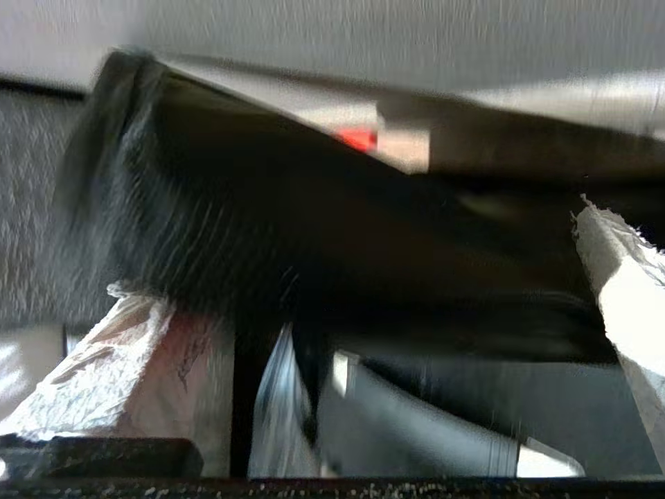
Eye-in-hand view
- What's the depth of the spot at (26, 333) in this frame, in metres? A rough figure will do.
- Approx. 0.57 meters
- Taking depth into account, what's the distance between the spot at (26, 303) and the spot at (21, 238), in metres? A rough figure will do.
- Approx. 0.08 meters
- Tell me if the spot at (26, 303) is beyond 0.82 meters from the camera. Yes or no?
- No
- please estimate depth for the spot at (21, 238)
Use metres. A rough figure will do.
- Approx. 0.52 meters
- Find the depth of the spot at (23, 372). Use metres. A rough figure will do.
- Approx. 0.57 meters
